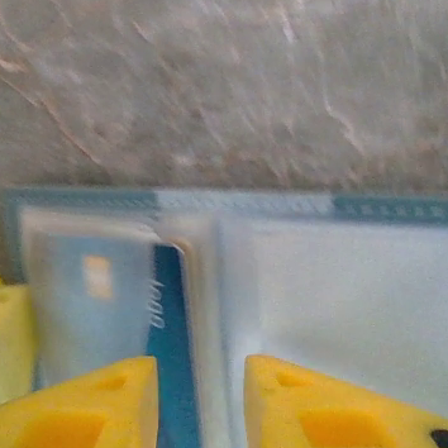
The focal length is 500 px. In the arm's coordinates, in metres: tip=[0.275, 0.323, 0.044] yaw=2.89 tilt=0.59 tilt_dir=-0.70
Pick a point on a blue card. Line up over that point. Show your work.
Blue card: pixel (168, 310)
Spot straight below the gripper: (258, 323)
Gap right in the image ≈ -0.020 m
Gap up in the image ≈ 0.002 m
Image right, in the arm's axes = (cos(yaw), sin(yaw)) = (cos(2.89), sin(2.89)) = (-0.969, 0.249)
Image up, in the arm's axes = (-sin(yaw), cos(yaw)) = (-0.249, -0.969)
Move = gap right × image right + gap up × image up = -0.020 × (-0.969, 0.249) + 0.002 × (-0.249, -0.969) = (0.019, -0.007) m
Target = tip + move = (0.275, 0.323) + (0.019, -0.007) = (0.294, 0.316) m
Distance to move = √(0.019² + (-0.007)²) = 0.02025 m
Lined up before moving (within 0.02 m)? 0.02025 ≥ 0.02, so no
